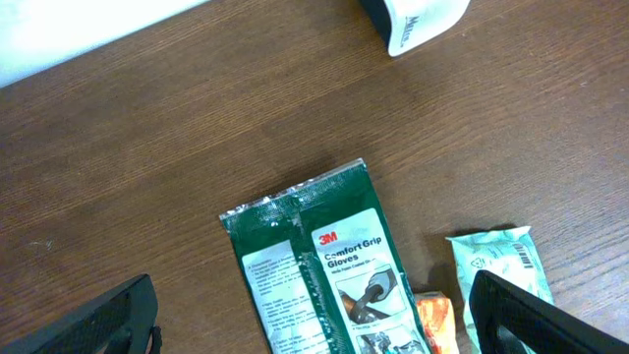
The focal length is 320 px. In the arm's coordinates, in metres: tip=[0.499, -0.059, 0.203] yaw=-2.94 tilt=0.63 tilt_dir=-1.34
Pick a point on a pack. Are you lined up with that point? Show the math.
Pack: at (324, 273)
Where the gripper would land if it went straight down: (317, 252)
Offset right in the picture ≈ 0.007 m
Offset up in the picture ≈ -0.018 m
Picture right, in the arm's axes = (cos(yaw), sin(yaw)) = (cos(-2.94), sin(-2.94)) = (-0.980, -0.200)
Picture up, in the arm's axes = (-sin(yaw), cos(yaw)) = (0.200, -0.980)
Move = offset right × picture right + offset up × picture up = 0.007 × (-0.980, -0.200) + (-0.018) × (0.200, -0.980) = (-0.010, 0.016) m
Target = tip + move = (0.499, -0.059) + (-0.010, 0.016) = (0.489, -0.043) m
Length of the move = √((-0.010)² + 0.016²) = 0.019 m
Lined up (within 0.02 m)? 0.019 < 0.02, so yes
